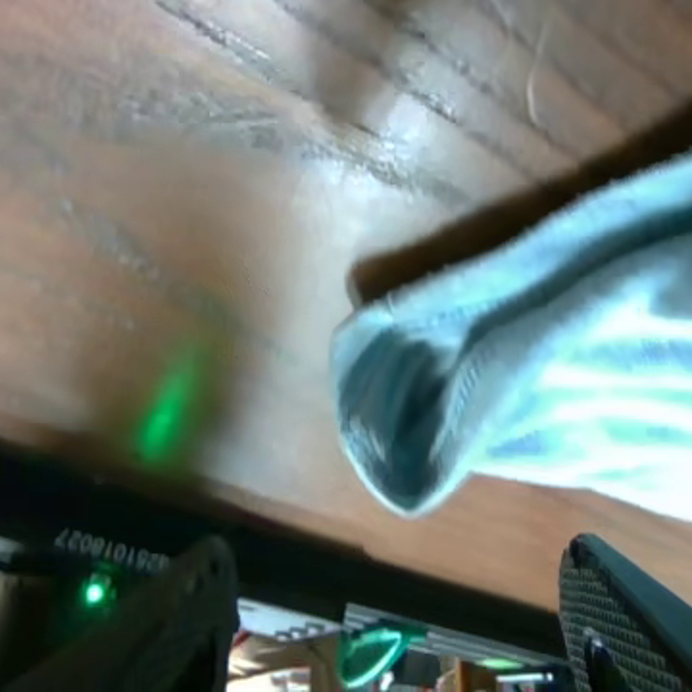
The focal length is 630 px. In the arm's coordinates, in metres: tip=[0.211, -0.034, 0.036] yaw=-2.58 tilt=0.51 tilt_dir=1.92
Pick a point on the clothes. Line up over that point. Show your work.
Clothes: at (414, 416)
Going straight down, the gripper lands at: (423, 334)
Error right in the image ≈ 0.000 m
Error up in the image ≈ -0.015 m
Image right, in the arm's axes = (cos(yaw), sin(yaw)) = (cos(-2.58), sin(-2.58)) = (-0.846, -0.533)
Image up, in the arm's axes = (-sin(yaw), cos(yaw)) = (0.533, -0.846)
Move = error right · image right + error up · image up = 0.000 · (-0.846, -0.533) + (-0.015) · (0.533, -0.846) = (-0.008, 0.013) m
Goal = tip + move = (0.211, -0.034) + (-0.008, 0.013) = (0.203, -0.021) m
Length of the move = √((-0.008)² + 0.013²) = 0.015 m
Lined up to begin with (within 0.02 m)? 0.015 < 0.02, so yes
